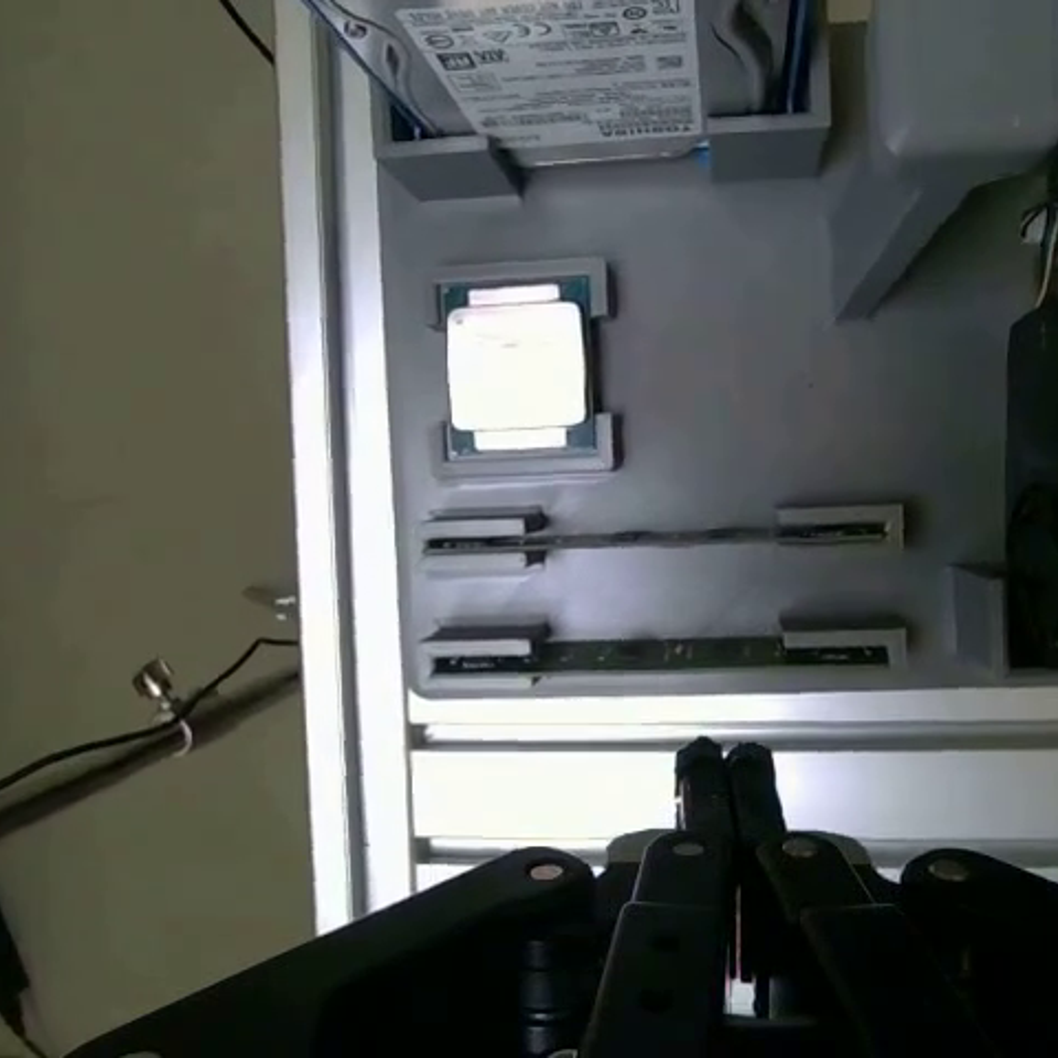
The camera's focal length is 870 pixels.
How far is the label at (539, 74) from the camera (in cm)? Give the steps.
True size ≈ 6.1 cm
Edges: (439, 74), (697, 74)
Size in pixels = 697 − 439 = 258 px
Distance = focal length × true size ÷ size in pixels = 870 × 6.1 ÷ 258 = 20.6 cm
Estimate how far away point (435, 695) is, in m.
0.267
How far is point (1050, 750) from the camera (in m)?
0.279
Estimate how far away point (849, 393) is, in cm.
26.6
